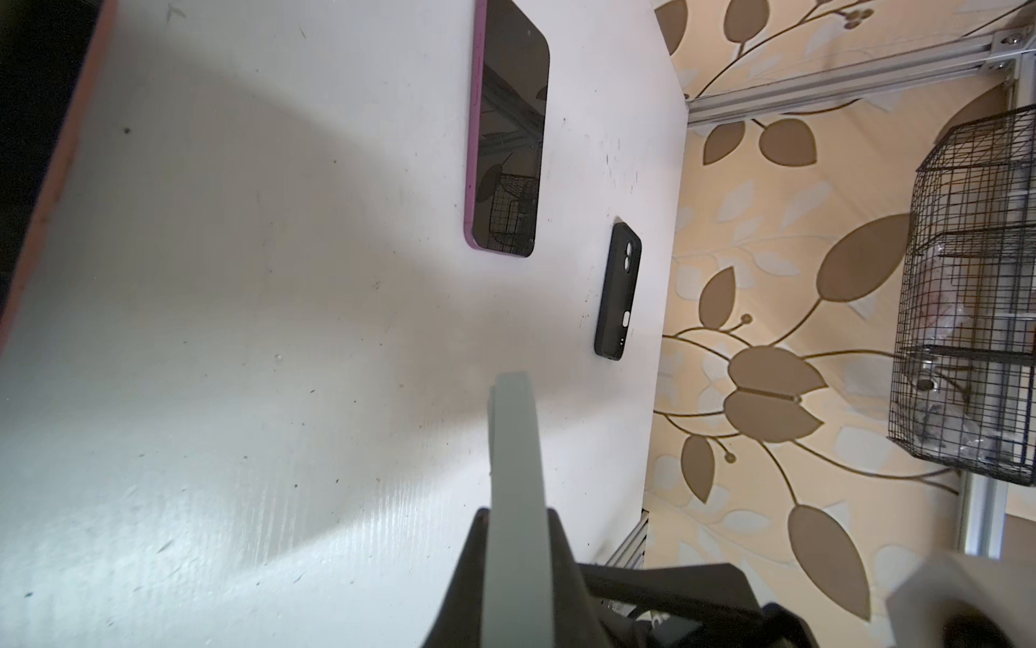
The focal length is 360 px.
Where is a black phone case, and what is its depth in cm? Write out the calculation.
Position in the image: (620, 275)
Opposite edges: (608, 358), (628, 226)
Size in pixels = √((628 - 608)² + (358 - 226)²) = 134 px
Actual size ≈ 15.6 cm
Depth = focal length × actual size / size in pixels = 360 × 15.6 / 134 = 41.9 cm
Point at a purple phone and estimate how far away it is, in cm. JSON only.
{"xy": [512, 55], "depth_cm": 23.6}
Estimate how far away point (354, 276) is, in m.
0.172
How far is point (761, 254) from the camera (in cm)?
63.6
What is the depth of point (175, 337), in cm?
12.4
